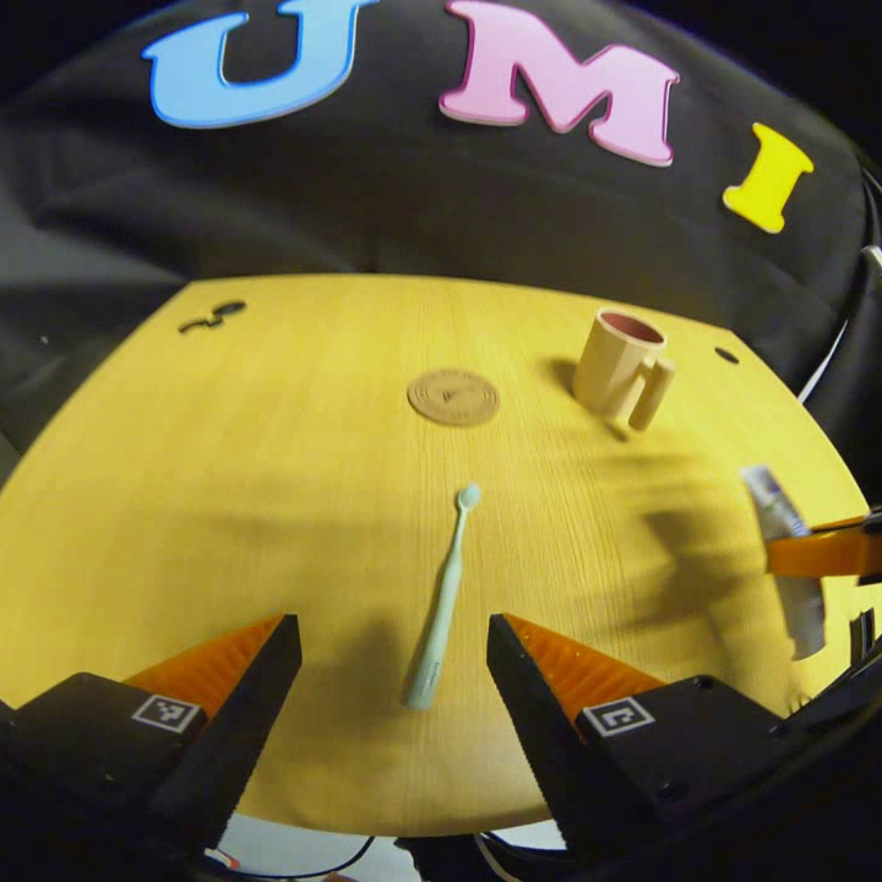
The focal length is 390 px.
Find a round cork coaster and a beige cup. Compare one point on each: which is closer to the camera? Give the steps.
Round cork coaster: pixel (451, 396), depth ~ 37.4 cm
Beige cup: pixel (620, 363), depth ~ 31.6 cm
Depths: 31.6 < 37.4
Answer: beige cup
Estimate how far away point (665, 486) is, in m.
0.29
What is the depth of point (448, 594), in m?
0.23
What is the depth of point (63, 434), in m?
0.31
